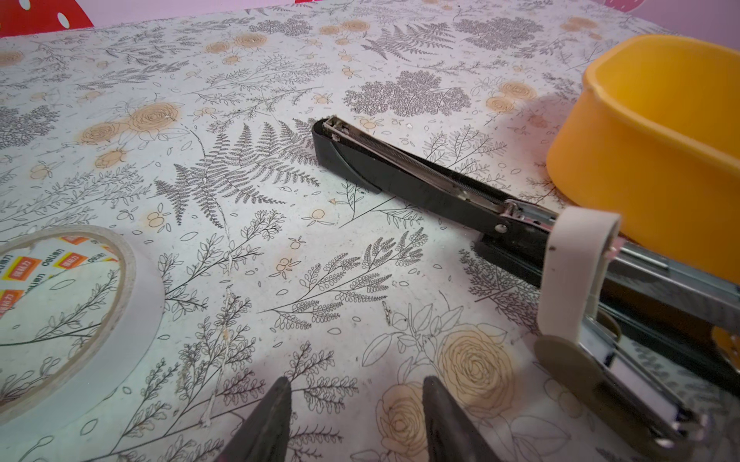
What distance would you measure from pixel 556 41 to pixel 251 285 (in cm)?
49.8

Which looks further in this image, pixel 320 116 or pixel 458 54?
pixel 458 54

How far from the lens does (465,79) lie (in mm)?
295

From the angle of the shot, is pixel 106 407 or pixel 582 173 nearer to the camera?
pixel 106 407

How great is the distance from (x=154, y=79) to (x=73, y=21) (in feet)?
0.75

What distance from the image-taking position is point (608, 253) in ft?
0.30

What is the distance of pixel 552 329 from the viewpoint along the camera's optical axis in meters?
0.12

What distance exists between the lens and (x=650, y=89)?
22.2 centimetres

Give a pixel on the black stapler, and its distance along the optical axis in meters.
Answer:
(420, 180), 0.164 meters

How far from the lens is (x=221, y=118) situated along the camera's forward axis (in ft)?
0.78

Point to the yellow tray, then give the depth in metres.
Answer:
[641, 160], 0.145 metres

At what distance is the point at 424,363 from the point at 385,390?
0.02m

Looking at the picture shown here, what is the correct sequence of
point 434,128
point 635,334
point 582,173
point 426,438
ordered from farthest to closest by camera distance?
1. point 434,128
2. point 582,173
3. point 635,334
4. point 426,438

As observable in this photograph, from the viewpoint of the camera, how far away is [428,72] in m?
0.30

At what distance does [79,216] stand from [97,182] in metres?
0.03

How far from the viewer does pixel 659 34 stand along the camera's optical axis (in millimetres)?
203

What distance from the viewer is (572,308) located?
10.5 cm

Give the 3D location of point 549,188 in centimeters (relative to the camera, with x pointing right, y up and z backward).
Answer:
(15.0, 4.0, -20.4)

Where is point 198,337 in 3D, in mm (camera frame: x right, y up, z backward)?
(-83, -46, -135)
